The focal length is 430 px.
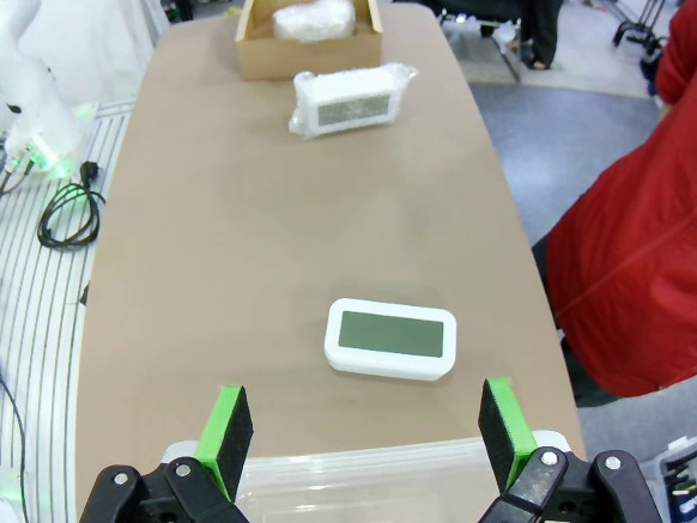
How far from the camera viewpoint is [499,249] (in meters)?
0.55

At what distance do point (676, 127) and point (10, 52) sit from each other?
1041mm

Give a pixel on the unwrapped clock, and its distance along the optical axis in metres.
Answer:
(391, 338), 0.445 metres

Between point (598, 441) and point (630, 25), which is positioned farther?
point (630, 25)

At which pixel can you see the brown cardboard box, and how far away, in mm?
(252, 44), 643 mm

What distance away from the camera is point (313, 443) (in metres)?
0.43

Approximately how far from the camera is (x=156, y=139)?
648mm

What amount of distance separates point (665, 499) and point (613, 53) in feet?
9.16

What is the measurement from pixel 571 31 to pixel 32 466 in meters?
3.50

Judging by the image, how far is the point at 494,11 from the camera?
179.0 centimetres

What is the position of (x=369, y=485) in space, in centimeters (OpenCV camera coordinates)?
(2.1, 23.2, 41.2)

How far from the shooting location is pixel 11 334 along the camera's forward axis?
0.62 m

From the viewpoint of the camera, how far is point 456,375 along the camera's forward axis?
1.544 ft

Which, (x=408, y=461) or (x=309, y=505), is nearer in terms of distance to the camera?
(x=408, y=461)

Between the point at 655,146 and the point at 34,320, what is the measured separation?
1.00m

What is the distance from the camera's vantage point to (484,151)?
2.094 ft

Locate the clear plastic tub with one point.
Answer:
(334,472)

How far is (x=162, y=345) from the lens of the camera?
0.48 metres

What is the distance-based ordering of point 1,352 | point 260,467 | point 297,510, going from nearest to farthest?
1. point 260,467
2. point 297,510
3. point 1,352

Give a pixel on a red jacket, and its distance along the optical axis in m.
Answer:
(665, 212), 0.425 m

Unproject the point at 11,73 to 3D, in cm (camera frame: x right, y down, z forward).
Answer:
(-64.0, -35.9, 59.2)
